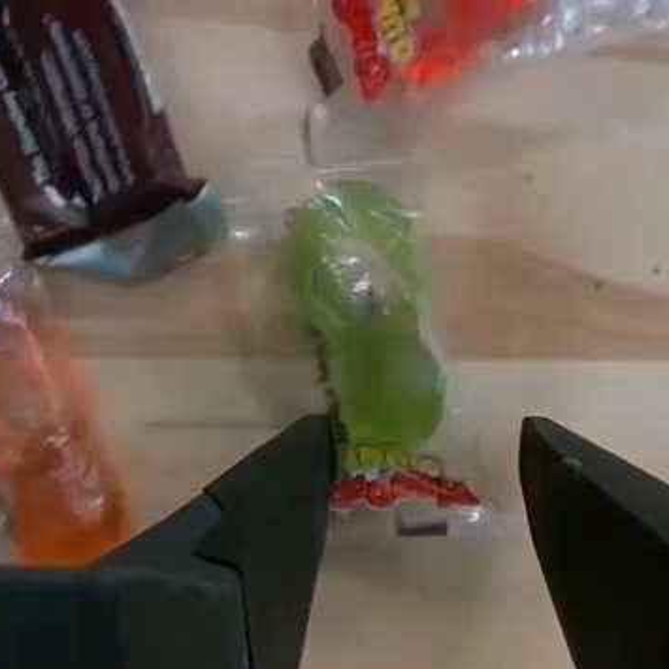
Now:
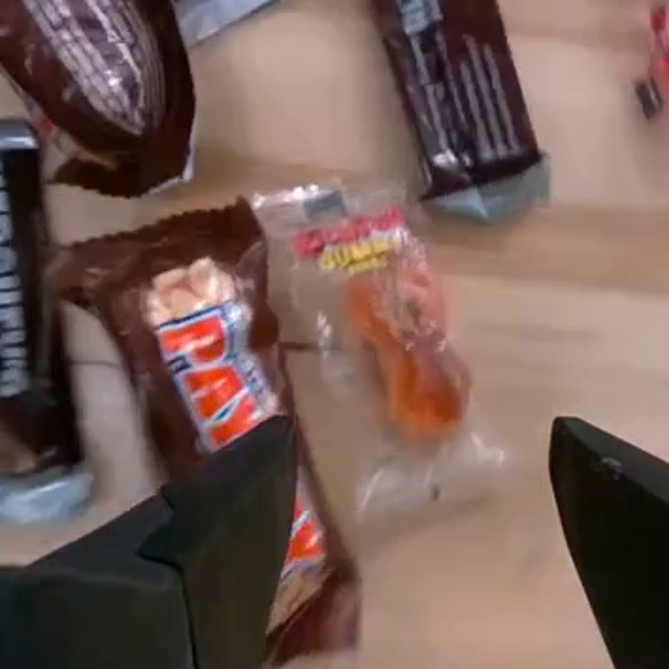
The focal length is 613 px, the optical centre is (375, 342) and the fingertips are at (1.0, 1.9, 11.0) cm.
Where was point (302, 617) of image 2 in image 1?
out of view
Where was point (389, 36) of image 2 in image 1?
out of view
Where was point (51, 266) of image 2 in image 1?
out of view
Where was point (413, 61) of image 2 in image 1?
out of view
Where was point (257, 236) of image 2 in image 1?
out of view
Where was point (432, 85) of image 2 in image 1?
[13, 92]
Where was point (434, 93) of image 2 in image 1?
[18, 103]
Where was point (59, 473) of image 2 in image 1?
out of view
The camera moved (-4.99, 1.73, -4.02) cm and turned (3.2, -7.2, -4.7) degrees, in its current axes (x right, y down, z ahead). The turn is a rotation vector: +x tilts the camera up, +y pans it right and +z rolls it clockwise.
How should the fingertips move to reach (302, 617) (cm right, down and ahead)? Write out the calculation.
In image 1: out of view, so can't triangulate
Depth ≈ 13.4 cm
Right of the camera = (x - centre x) · depth / focal length = (302 - 375) · 13.4 / 613 = -1.6 cm
Down from the camera = (y - centre y) · depth / focal length = (617 - 342) · 13.4 / 613 = 6.0 cm
From the fingertips = (right, down, depth) - fingertips = (-1.6, 6.0, 13.4) - (1.0, 1.9, 11.0) = (-2.6, 4.1, 2.4) cm
Between the fingers? no
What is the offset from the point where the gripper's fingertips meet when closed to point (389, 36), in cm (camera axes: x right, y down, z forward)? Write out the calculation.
In image 1: out of view, so can't triangulate
Depth ≈ 13.2 cm
Right of the camera = (x - centre x) · depth / focal length = (389 - 375) · 13.2 / 613 = 0.3 cm
Down from the camera = (y - centre y) · depth / focal length = (36 - 342) · 13.2 / 613 = -6.6 cm
From the fingertips = (right, down, depth) - fingertips = (0.3, -6.6, 13.2) - (1.0, 1.9, 11.0) = (-0.7, -8.5, 2.2) cm
Between the fingers? no
